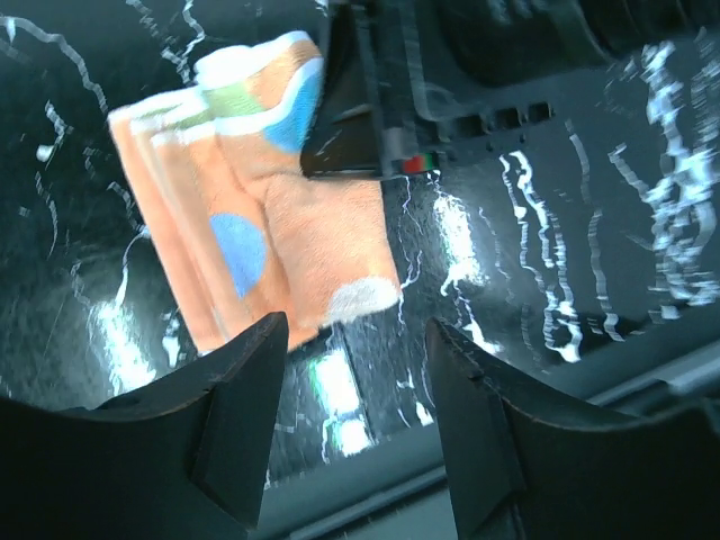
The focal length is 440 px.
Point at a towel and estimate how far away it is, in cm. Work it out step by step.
Location: (255, 239)
Edges: (202, 59), (315, 334)
Apparent size = √((315 − 202)² + (334 − 59)²) = 297 px
True size ≈ 14.7 cm
Distance = focal length × true size ÷ apparent size = 440 × 14.7 ÷ 297 = 21.8 cm
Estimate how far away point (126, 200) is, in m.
0.215
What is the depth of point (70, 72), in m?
0.208
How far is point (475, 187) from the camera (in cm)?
26.2
